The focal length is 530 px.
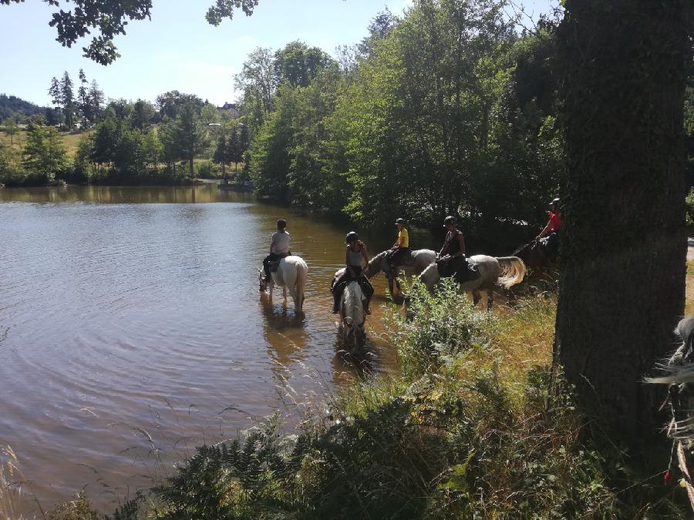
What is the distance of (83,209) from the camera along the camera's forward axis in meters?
41.6

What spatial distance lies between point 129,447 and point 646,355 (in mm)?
5813

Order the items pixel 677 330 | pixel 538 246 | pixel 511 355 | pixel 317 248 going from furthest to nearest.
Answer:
pixel 317 248
pixel 538 246
pixel 511 355
pixel 677 330

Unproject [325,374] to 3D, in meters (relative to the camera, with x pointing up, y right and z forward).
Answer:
(-1.91, -0.36, 8.84)

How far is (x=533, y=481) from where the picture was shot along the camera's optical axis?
359 centimetres

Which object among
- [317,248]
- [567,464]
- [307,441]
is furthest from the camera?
[317,248]

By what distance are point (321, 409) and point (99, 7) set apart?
6.05 metres

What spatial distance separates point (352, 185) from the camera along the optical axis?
106 ft

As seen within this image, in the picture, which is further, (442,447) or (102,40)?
(102,40)

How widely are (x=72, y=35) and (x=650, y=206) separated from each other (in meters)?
7.24

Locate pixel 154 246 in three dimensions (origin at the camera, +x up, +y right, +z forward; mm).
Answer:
(632, -8764, 24000)

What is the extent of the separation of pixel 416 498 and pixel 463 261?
809 centimetres

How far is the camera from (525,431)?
4.08 meters

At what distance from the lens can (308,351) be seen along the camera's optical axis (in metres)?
10.0

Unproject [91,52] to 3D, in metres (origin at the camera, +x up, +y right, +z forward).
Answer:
(3.02, -3.71, 7.64)

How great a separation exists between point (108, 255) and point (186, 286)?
7.14 metres

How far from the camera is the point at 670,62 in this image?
12.4 ft

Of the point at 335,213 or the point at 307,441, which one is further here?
the point at 335,213

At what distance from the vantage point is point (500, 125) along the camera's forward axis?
21938 millimetres

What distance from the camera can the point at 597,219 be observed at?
157 inches

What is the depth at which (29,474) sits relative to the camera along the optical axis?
598 cm

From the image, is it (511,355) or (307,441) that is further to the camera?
(511,355)

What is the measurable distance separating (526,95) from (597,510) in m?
39.4
